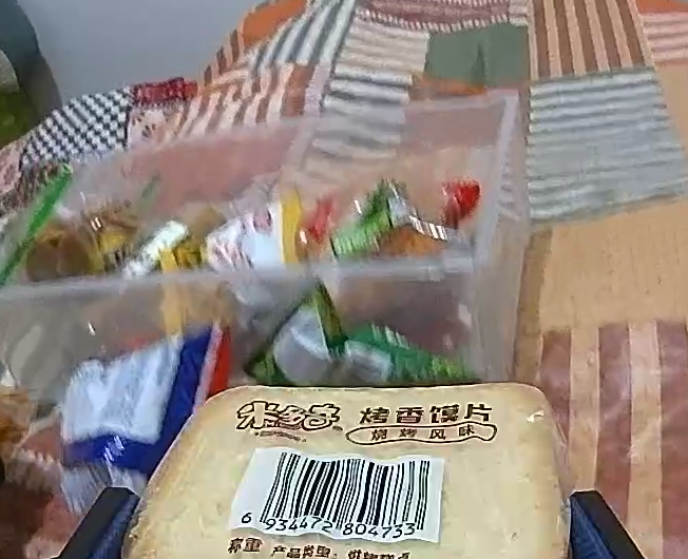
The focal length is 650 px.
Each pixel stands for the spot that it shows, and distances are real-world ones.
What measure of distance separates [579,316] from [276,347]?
0.431ft

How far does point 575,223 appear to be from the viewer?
0.35 meters

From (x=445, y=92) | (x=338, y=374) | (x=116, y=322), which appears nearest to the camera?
(x=338, y=374)

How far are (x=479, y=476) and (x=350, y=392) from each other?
3.4 centimetres

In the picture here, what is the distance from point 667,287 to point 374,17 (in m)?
0.54

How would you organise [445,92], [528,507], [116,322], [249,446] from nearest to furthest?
1. [528,507]
2. [249,446]
3. [116,322]
4. [445,92]

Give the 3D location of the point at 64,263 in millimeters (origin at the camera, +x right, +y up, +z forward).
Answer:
(-139, 10, 306)

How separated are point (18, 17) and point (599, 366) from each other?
182.5 cm

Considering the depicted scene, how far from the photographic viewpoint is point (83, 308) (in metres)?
0.25

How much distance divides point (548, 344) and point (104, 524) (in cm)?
20.2

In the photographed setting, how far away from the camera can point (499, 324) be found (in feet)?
0.69

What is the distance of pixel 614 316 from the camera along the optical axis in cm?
25.3

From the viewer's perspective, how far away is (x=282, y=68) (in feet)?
2.10

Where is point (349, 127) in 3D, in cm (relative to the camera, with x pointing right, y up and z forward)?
(0.3, 8.2, 34.5)

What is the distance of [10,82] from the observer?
1583mm

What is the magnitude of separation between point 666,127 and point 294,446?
1.513 ft

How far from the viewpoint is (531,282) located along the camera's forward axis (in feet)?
0.98

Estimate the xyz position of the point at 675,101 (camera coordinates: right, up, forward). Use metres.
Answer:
(0.282, 0.157, 0.494)

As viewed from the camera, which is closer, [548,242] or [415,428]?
[415,428]

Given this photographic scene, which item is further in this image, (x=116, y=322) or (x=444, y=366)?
(x=116, y=322)

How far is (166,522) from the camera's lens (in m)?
0.10

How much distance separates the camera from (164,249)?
13.50 inches

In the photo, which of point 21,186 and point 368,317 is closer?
point 368,317
